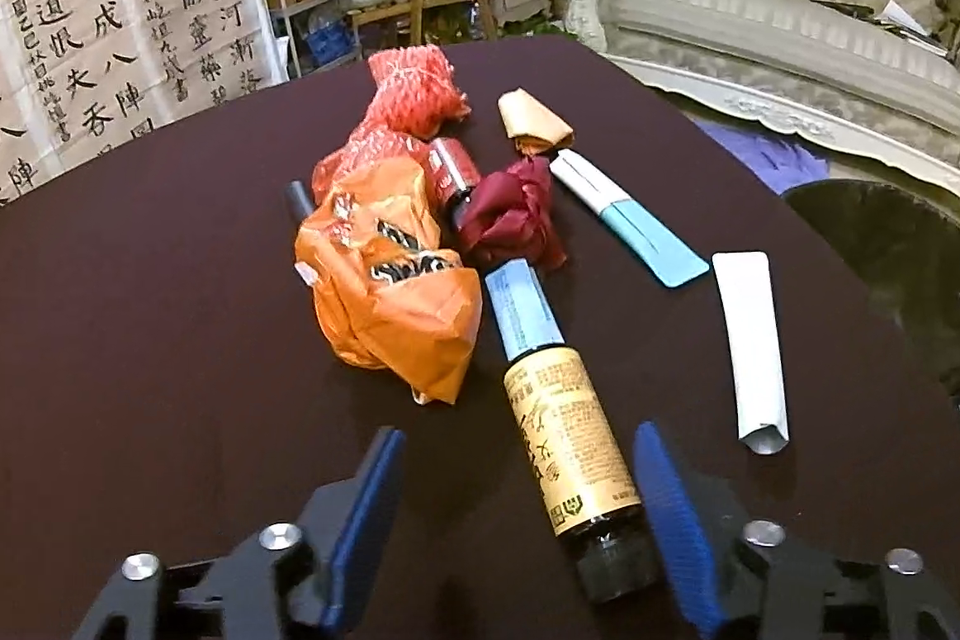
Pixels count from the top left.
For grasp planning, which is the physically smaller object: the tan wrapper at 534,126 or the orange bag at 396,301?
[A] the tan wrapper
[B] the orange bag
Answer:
[A] the tan wrapper
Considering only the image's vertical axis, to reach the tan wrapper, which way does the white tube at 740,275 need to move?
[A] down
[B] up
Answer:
[B] up
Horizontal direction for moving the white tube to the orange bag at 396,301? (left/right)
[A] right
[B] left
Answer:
[B] left
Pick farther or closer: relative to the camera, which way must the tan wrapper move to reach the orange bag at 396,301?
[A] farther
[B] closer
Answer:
[B] closer
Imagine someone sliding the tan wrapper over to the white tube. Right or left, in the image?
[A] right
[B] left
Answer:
[A] right
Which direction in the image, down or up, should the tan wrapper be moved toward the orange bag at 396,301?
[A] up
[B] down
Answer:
[B] down
